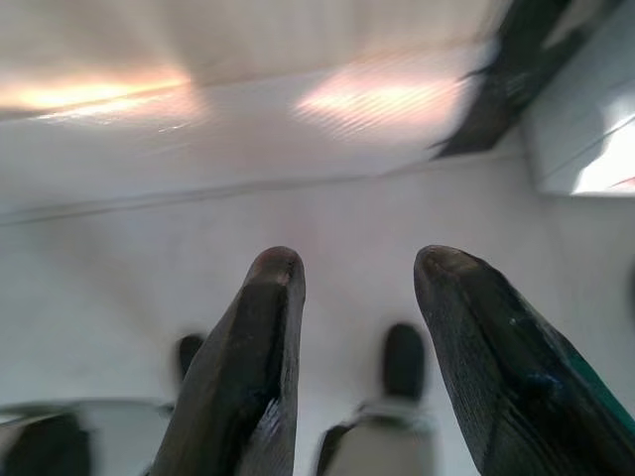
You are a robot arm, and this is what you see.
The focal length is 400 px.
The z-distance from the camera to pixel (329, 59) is 13.7 inches.
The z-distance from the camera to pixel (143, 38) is 11.6 inches.
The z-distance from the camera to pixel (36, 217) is 31.9 inches.
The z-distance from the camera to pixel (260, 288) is 2.9 inches.
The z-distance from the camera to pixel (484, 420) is 2.7 inches.
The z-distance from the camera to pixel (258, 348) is 2.4 inches.
